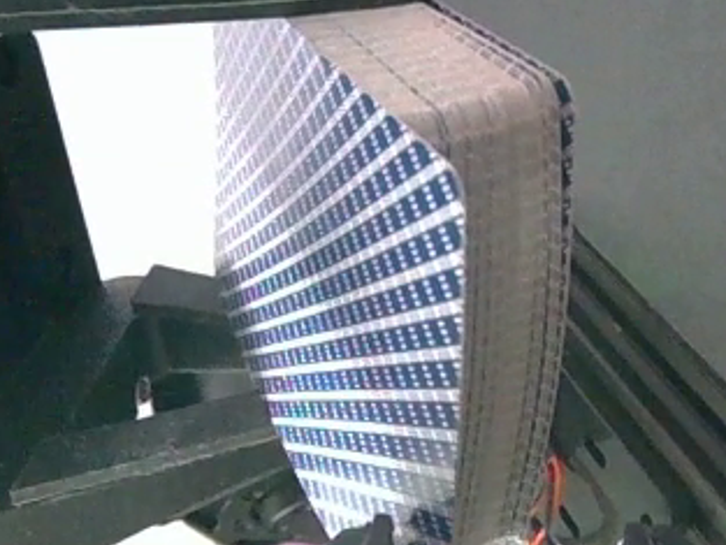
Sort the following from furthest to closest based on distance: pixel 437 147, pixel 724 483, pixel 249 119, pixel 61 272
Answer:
pixel 724 483 > pixel 61 272 > pixel 249 119 > pixel 437 147

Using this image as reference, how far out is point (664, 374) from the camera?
307 mm

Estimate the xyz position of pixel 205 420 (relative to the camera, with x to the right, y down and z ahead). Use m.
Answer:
(-0.024, 0.023, 0.146)

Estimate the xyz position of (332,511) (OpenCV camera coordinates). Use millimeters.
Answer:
(-4, 32, 124)

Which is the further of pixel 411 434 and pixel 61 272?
pixel 61 272

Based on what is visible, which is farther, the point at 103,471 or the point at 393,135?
the point at 103,471

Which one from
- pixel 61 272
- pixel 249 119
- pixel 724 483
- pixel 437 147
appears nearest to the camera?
pixel 437 147

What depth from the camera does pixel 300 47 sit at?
0.102m

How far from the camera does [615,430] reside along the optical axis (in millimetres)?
323

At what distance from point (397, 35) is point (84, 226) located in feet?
0.333

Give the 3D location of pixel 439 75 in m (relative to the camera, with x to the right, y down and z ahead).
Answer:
(0.007, -0.019, 0.086)

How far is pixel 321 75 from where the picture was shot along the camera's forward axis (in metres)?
0.096

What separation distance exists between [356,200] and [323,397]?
0.108 ft

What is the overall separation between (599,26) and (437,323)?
26.4 cm

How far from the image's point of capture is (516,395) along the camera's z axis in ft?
0.299

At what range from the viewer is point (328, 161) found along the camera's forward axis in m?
0.100

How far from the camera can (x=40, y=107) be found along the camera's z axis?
16.1 cm

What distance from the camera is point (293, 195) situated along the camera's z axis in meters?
0.114

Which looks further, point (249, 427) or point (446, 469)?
point (249, 427)

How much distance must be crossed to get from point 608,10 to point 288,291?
0.770 feet

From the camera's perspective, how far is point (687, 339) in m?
0.296

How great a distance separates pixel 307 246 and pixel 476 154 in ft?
0.129

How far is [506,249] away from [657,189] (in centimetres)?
23.6
